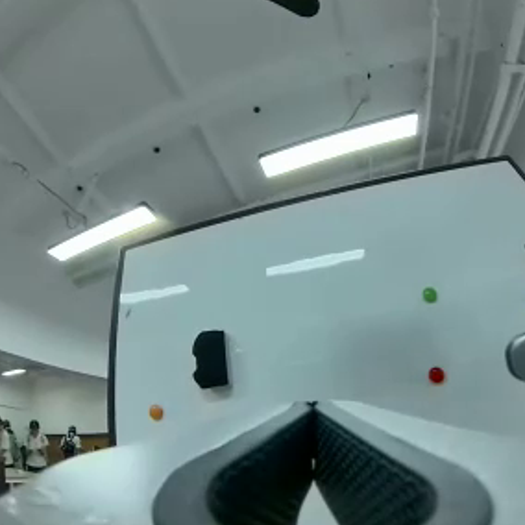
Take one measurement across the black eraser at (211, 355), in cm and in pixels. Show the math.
Actual size ≈ 11.3 cm
Edge pixels: (211, 329), (211, 389)
Apparent size = 389 - 329 = 60 px
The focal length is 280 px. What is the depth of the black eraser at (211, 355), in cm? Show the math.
Distance = focal length · actual size / apparent size = 280 · 11.3 / 60 = 52.7 cm
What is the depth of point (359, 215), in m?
0.669
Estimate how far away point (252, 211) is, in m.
0.720
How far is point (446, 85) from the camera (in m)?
2.331
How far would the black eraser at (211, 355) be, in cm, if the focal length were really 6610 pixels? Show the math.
Distance = focal length · actual size / apparent size = 6610 · 11.3 / 60 = 1244.9 cm
